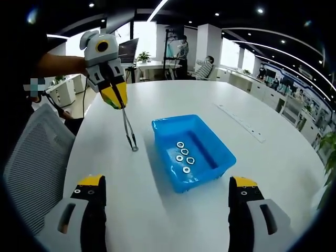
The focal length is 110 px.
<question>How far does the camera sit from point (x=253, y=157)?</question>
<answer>Around 235 mm.</answer>
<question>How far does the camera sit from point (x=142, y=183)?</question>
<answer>Around 186 mm.</answer>
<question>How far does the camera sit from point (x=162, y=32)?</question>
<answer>Around 3074 mm.</answer>
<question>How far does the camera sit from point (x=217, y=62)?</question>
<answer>Around 3548 mm.</answer>
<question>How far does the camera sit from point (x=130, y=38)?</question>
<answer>Around 706 mm.</answer>
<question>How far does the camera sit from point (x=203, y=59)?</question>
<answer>Around 3372 mm.</answer>
